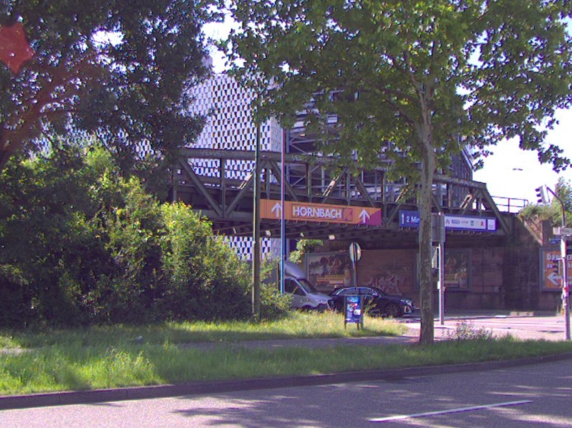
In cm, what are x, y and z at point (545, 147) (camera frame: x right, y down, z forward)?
(679, -163, 1860)

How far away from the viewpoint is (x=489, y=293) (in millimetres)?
47831

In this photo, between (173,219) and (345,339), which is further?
(173,219)

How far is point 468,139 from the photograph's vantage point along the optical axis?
19.6m

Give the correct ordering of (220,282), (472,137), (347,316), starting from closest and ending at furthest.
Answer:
(472,137) < (347,316) < (220,282)

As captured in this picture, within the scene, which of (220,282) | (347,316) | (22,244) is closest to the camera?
(22,244)

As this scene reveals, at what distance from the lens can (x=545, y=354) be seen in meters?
15.7

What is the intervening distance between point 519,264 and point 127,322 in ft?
112

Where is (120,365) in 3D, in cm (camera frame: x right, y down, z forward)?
(-255, 225, 973)

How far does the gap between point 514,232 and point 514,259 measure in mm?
2021

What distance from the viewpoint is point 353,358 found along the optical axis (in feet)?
40.4

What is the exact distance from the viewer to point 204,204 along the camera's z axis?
119 ft

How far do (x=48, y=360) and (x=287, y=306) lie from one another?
17.6 meters

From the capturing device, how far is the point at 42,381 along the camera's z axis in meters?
8.70

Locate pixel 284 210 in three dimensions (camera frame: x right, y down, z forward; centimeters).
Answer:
(-21, -16, 3706)

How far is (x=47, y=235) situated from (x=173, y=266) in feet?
14.6

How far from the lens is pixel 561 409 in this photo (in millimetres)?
8487

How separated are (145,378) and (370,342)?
7820 millimetres

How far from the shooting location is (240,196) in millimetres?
37161

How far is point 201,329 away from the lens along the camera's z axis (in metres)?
18.5

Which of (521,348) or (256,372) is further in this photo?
(521,348)

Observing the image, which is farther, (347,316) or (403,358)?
(347,316)

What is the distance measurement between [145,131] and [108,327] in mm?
6580
